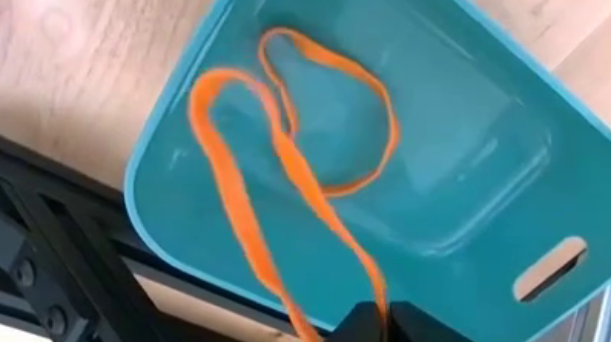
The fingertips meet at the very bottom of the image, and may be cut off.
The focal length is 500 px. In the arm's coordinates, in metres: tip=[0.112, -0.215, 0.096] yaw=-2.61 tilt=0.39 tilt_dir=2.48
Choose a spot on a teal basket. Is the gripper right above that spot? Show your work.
Teal basket: pixel (511, 177)
Spot straight below the gripper: (320, 117)
Error right in the image: about 0.079 m
Error up in the image: about -0.030 m
Image right, in the arm's axes = (cos(yaw), sin(yaw)) = (cos(-2.61), sin(-2.61)) = (-0.862, -0.507)
Image up, in the arm's axes = (-sin(yaw), cos(yaw)) = (0.507, -0.862)
Move = error right * image right + error up * image up = 0.079 * (-0.862, -0.507) + (-0.030) * (0.507, -0.862) = (-0.083, -0.014) m
Target = tip + move = (0.112, -0.215) + (-0.083, -0.014) = (0.029, -0.229) m
Length of the move = sqrt((-0.083)^2 + (-0.014)^2) = 0.084 m
Lined up (within 0.02 m)? 0.084 >= 0.02, so no
